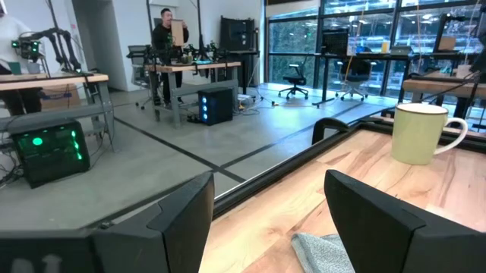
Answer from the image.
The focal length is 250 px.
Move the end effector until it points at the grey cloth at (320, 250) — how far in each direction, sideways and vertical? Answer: You point straight at the grey cloth after moving 7.6cm to the right and 16.4cm down.
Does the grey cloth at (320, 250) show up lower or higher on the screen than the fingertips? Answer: In the image, the grey cloth at (320, 250) appears lower than the fingertips.
